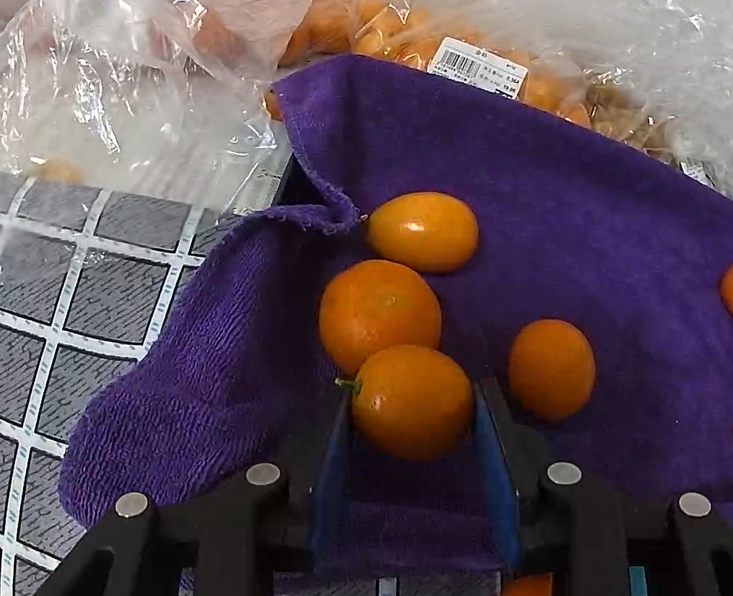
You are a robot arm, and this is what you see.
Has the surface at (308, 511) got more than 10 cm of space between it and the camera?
no
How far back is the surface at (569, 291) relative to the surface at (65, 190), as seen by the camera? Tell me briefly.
About 3.4 cm further away.
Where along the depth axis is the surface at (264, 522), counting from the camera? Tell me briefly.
Looks like 7.1 cm.
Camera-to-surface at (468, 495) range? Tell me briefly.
Approximately 13.1 cm.
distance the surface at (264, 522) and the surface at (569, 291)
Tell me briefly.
16.7 cm
